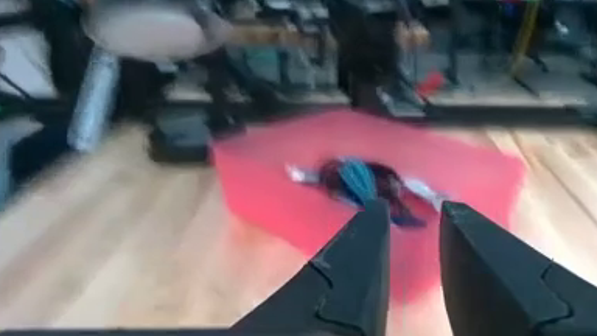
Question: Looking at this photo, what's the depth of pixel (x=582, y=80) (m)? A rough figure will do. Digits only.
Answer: 3.82

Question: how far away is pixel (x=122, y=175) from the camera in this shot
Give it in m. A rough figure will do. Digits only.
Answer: 0.62

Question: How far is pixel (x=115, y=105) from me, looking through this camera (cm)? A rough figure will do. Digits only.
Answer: 79

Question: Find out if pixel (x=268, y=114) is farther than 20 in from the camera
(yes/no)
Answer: Yes.

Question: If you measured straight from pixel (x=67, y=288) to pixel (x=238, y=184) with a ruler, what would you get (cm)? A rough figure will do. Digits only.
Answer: 16

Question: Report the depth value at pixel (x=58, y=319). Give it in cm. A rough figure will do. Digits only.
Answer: 38

